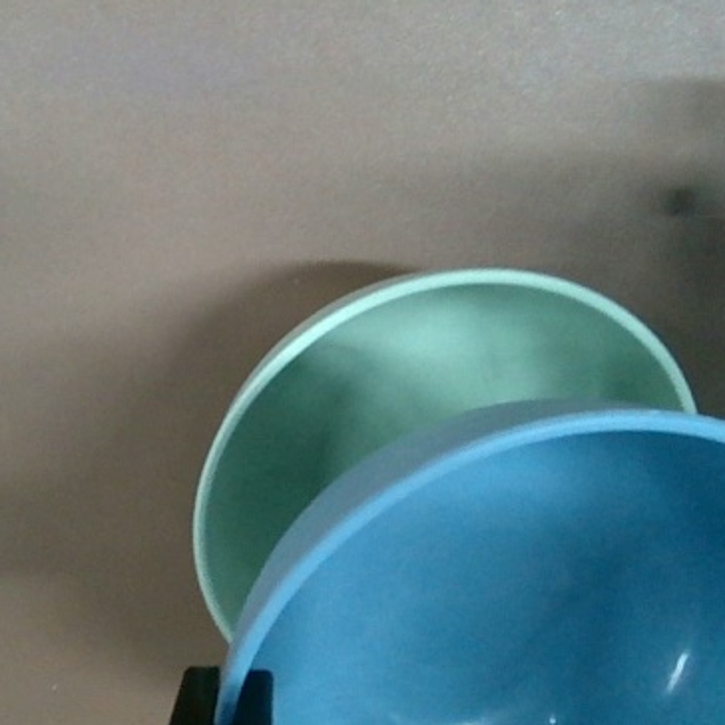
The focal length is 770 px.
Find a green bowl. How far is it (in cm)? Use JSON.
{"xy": [429, 375], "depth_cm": 22.1}
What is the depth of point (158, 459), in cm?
24.3
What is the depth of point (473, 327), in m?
0.21
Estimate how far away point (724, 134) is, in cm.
21.7
